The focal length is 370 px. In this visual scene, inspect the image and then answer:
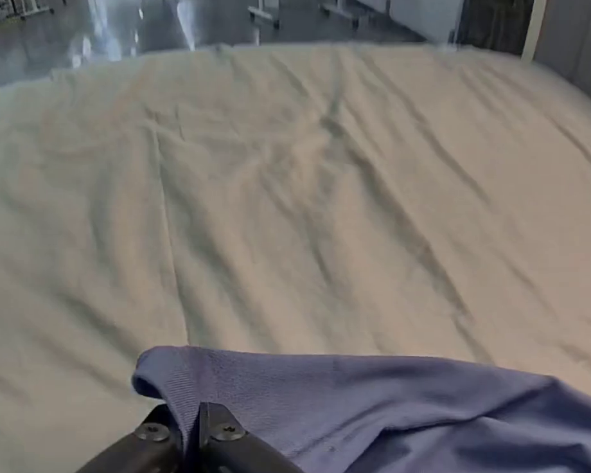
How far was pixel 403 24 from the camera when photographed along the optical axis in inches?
112.08

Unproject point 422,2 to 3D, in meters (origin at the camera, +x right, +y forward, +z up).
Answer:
(1.136, 2.507, 1.822)

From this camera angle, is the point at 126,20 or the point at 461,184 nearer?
the point at 461,184

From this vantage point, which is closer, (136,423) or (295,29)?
(136,423)

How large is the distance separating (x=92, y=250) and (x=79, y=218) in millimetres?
47

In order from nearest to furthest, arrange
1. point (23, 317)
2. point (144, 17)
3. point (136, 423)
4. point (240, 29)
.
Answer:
point (136, 423) < point (23, 317) < point (240, 29) < point (144, 17)

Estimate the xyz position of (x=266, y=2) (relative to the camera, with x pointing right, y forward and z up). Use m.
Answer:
(-0.137, 2.924, 2.116)

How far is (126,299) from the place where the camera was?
0.762 feet

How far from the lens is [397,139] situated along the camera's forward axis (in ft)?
1.43

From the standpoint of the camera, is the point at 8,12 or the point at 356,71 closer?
the point at 356,71

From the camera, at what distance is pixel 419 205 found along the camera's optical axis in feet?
1.15

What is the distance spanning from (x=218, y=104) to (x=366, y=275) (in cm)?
30.6

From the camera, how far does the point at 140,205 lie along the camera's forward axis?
302mm

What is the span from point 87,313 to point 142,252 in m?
0.07

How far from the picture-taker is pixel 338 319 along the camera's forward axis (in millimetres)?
248

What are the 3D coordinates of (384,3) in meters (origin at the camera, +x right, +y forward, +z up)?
(0.969, 3.007, 2.138)

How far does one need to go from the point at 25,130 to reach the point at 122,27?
3.03 metres

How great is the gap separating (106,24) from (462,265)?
3692 millimetres

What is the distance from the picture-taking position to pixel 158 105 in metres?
0.45

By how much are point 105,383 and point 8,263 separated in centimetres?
14.8

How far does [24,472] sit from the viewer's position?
0.447 ft

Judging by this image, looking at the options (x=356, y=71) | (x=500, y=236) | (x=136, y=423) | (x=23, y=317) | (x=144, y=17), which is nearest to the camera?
(x=136, y=423)

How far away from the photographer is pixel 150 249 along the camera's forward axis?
267mm
